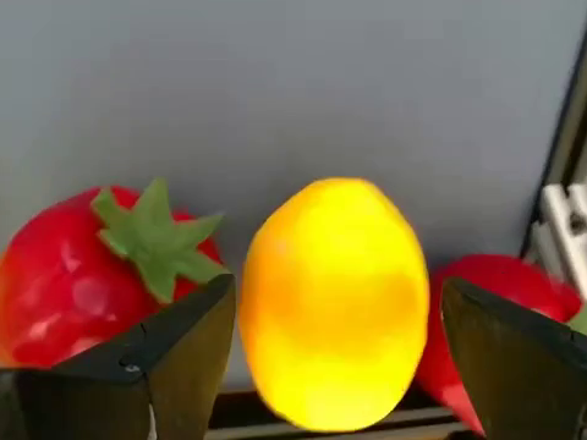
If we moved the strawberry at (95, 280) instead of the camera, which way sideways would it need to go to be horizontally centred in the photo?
Right
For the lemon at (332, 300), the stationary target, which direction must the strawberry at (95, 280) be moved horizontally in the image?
Right
